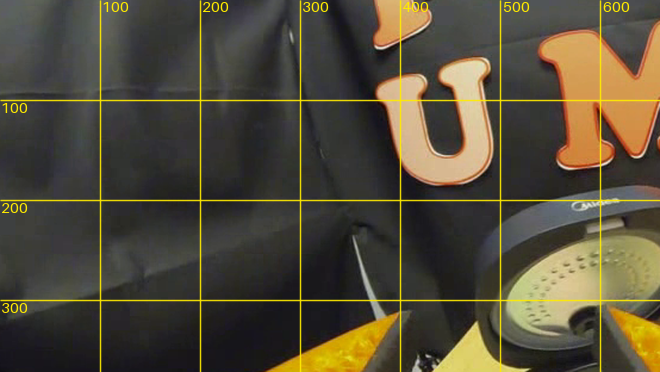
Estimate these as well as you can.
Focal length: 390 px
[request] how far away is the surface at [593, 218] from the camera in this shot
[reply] 22.4 cm, roughly.
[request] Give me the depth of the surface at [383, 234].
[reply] It's 114.3 cm away.
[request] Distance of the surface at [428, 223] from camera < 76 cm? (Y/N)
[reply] N
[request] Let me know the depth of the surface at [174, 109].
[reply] About 81.7 cm from the camera.
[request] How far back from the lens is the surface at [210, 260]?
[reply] It's about 80.9 cm away.
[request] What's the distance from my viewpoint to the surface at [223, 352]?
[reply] I'd estimate 76.7 cm.
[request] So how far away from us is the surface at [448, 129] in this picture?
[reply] The camera is 85.8 cm from the surface at [448, 129].
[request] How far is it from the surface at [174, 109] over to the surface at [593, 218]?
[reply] Somewhere around 84.1 cm.
